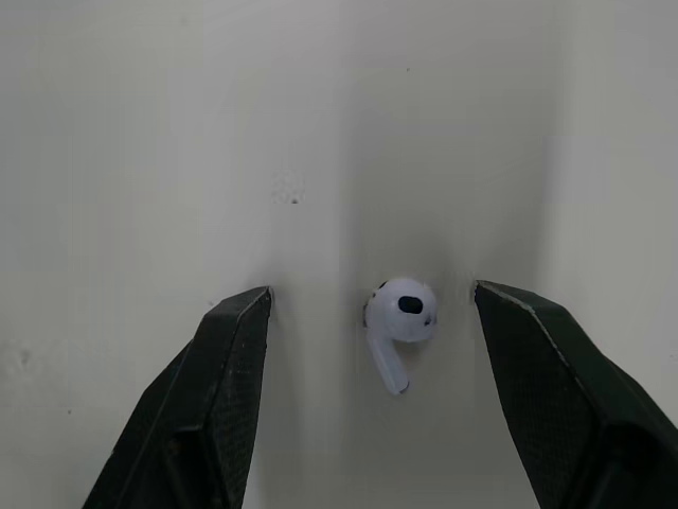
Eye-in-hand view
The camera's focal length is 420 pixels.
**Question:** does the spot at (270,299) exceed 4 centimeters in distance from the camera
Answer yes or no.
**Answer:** yes

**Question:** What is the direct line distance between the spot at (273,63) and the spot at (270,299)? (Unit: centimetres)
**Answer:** 5 centimeters or so.

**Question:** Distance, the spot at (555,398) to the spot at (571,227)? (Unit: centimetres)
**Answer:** My estimate is 5 centimeters.

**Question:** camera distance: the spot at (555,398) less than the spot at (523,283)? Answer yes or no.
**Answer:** yes

